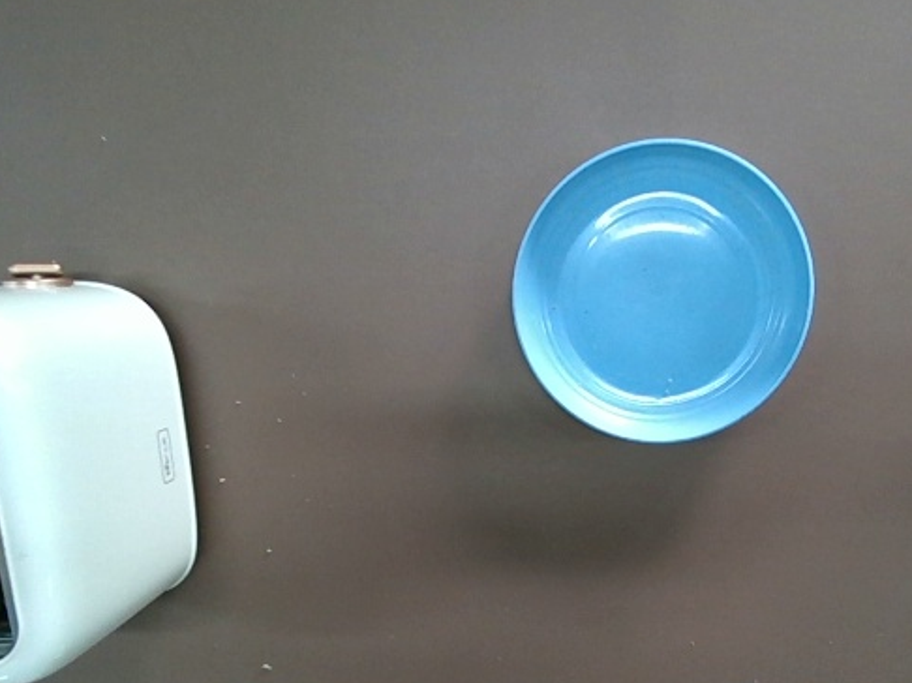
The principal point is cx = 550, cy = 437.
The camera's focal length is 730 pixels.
Report the vector from the camera to the white toaster as three numbers in mm, with axes x right, y up, z backward.
Answer:
(-271, -51, -406)
